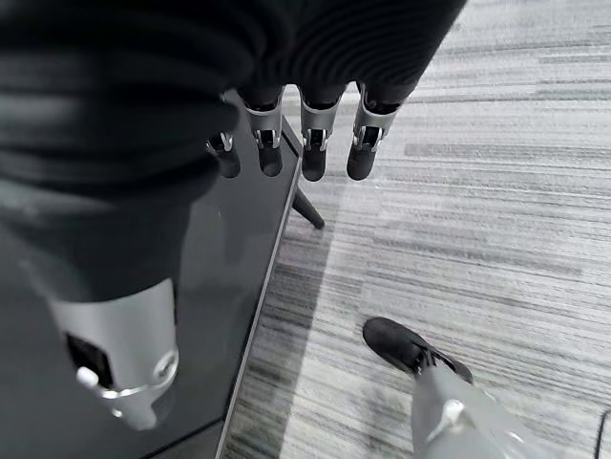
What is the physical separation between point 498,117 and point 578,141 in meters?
0.136

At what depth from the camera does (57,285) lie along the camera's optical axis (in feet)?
0.205

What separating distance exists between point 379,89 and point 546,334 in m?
0.578

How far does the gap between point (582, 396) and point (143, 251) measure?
64.0cm

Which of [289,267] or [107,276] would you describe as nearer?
[107,276]

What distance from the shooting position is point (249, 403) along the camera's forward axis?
61.8 centimetres

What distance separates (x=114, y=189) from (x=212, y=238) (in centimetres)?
25.3

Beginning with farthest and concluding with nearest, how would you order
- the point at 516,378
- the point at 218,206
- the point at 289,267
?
the point at 289,267, the point at 516,378, the point at 218,206

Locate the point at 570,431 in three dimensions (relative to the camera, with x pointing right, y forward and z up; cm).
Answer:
(41.1, 43.7, -27.6)

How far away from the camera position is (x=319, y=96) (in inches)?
4.03

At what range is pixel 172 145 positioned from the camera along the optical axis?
0.204 feet

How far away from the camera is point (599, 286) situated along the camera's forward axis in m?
0.472

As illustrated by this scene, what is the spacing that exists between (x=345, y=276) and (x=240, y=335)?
0.301 m

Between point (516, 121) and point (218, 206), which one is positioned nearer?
point (218, 206)

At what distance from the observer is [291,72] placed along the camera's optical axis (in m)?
0.075

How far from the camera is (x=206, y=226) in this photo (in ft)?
0.976

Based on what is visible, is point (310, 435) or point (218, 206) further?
point (310, 435)

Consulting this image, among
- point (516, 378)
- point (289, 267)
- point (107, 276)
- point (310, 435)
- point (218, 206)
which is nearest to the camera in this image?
point (107, 276)

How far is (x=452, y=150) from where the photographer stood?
60.7 cm

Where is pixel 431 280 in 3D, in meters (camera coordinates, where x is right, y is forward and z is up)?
(0.259, 0.556, -0.067)

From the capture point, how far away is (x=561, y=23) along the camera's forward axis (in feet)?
1.913

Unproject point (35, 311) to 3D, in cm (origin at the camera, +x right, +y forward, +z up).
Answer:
(-15.4, 18.0, -4.0)

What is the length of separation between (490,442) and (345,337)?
1.179 ft
